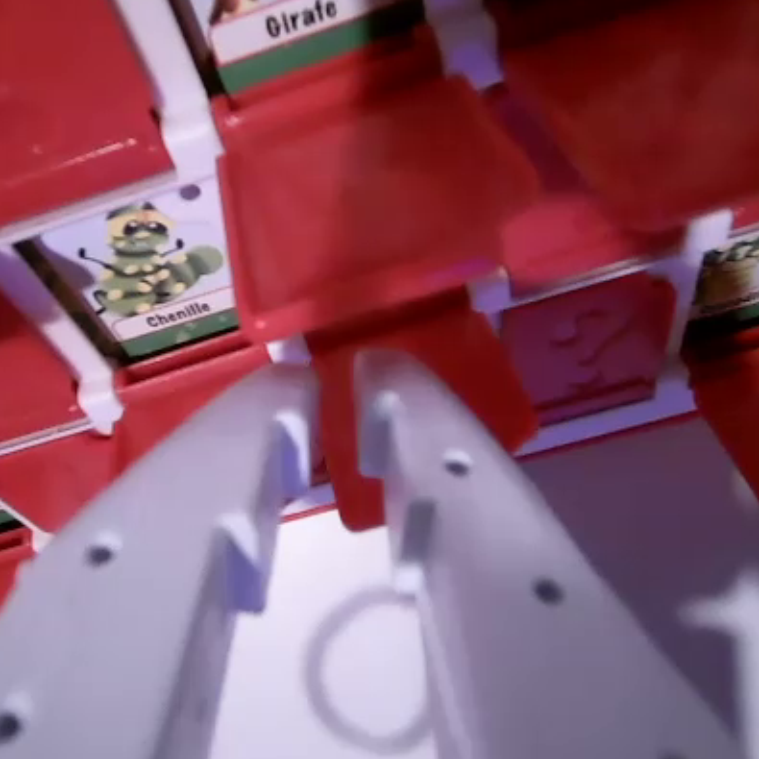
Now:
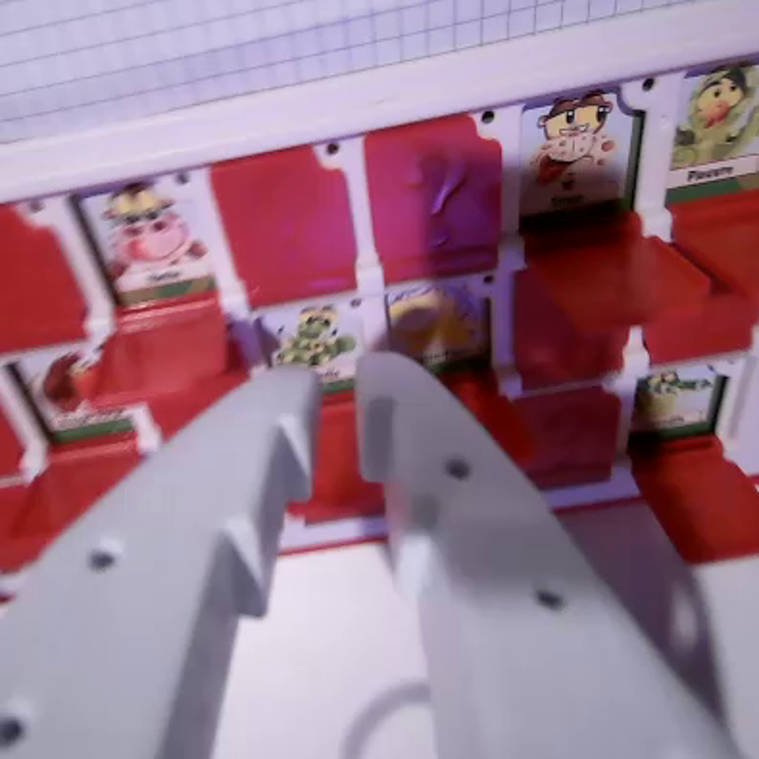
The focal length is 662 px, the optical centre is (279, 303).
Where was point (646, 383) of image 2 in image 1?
[717, 252]
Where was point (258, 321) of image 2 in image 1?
[26, 247]
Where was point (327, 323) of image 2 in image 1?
[162, 231]
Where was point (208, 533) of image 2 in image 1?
on the gripper
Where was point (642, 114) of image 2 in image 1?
out of view
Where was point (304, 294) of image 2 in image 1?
[78, 193]
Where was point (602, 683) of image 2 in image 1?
on the gripper
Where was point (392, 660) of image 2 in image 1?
[363, 645]
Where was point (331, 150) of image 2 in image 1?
out of view
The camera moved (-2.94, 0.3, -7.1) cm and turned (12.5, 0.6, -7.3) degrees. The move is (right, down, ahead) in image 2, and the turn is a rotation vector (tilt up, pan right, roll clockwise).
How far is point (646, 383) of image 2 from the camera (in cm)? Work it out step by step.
In image 1: (717, 252)
Lens distortion: small
Corrected for the turn = (717, 252) rotated by (-12.5, -0.6, 7.3) degrees = (708, 453)
Disparity in y = 453 − 383 = 70 px
Pixels from centre = 453 − 303 = 150 px
Depth = (focal length × move down − pixels from centre × move ahead) ÷ disparity = (662 × 0.3 − 150 × (-7.1)) ÷ 70 = (198.6 − (-1065)) ÷ 70 = 1263.6 ÷ 70 = 18.1 cm
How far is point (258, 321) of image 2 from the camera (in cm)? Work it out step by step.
In image 1: (26, 247)
Lens distortion: small
Corrected for the turn = (26, 247) rotated by (-12.5, -0.6, 7.3) degrees = (18, 359)
Disparity in x = 18 − 258 = -240 px
Pixels from centre = 18 − 279 = -261 px
Depth = (focal length × move right − pixels from centre × move ahead) ÷ disparity = (662 × (-2.94) − (-261) × (-7.1)) ÷ (-240) = (-1946.28 − 1853.1) ÷ (-240) = -3799.38 ÷ (-240) = 15.8 cm
